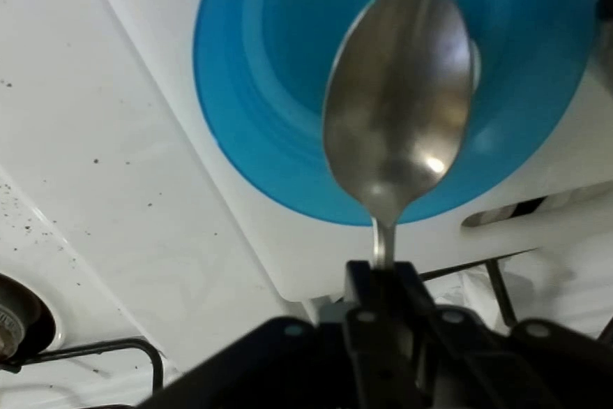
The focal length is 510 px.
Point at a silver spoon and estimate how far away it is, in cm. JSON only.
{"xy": [399, 89], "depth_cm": 14.9}
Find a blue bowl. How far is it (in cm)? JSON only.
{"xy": [272, 28], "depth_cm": 19.6}
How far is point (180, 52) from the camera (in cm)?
20.5
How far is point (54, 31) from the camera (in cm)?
20.9
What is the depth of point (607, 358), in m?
0.108
